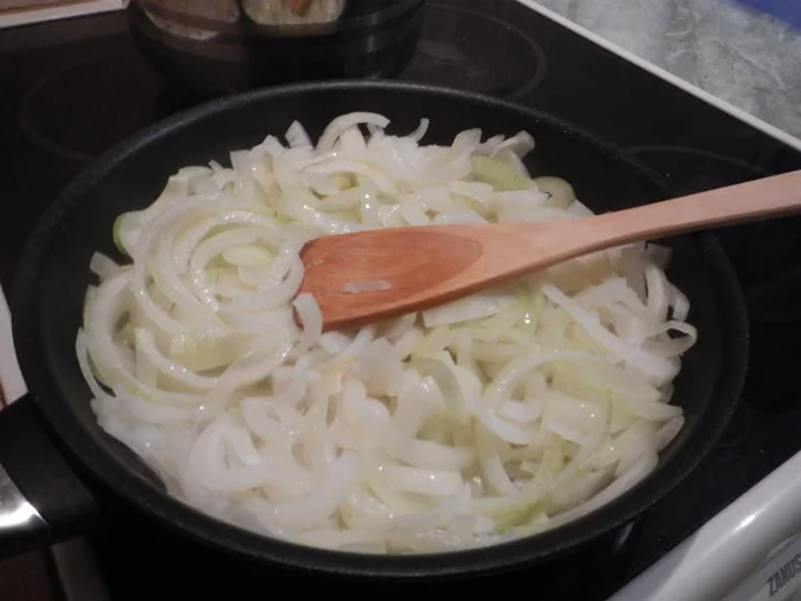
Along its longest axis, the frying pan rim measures 240 millimeters.
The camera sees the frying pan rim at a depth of 380 millimeters.
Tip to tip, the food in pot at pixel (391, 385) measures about 237 millimeters.
